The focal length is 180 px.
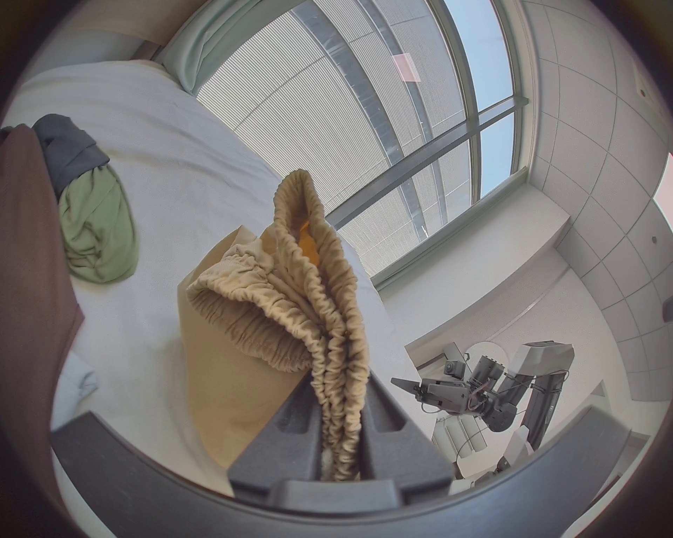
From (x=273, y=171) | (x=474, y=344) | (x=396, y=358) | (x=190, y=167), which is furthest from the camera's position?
(x=474, y=344)

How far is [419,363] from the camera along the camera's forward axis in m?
2.164

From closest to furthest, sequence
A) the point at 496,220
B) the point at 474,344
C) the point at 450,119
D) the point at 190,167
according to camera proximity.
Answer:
the point at 190,167 < the point at 450,119 < the point at 496,220 < the point at 474,344

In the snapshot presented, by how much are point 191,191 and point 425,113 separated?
5.352 feet

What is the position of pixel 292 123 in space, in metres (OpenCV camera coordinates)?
(-0.259, -0.862, 0.880)

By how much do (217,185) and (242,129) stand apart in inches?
29.93

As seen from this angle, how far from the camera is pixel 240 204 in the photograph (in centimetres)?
42.0

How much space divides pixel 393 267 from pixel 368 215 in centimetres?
76.1

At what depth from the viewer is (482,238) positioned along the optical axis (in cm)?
175.7

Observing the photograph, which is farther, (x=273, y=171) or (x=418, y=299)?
(x=418, y=299)

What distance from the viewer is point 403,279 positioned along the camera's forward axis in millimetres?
2102

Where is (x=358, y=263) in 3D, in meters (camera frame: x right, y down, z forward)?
(0.176, -0.050, 1.441)

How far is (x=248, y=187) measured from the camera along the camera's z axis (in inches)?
20.39

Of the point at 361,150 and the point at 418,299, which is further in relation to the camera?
the point at 418,299

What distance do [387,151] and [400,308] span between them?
1619mm

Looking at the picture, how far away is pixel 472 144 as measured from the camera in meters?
1.305

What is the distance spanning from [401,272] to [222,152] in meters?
2.037

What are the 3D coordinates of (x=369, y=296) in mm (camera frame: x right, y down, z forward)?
(195, 161, 1048)

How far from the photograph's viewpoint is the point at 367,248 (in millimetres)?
1827

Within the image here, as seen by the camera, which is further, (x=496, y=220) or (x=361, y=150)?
(x=496, y=220)

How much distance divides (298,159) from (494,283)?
2.207 metres

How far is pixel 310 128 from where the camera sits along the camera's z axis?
943 mm

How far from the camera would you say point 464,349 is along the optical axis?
79.92 inches
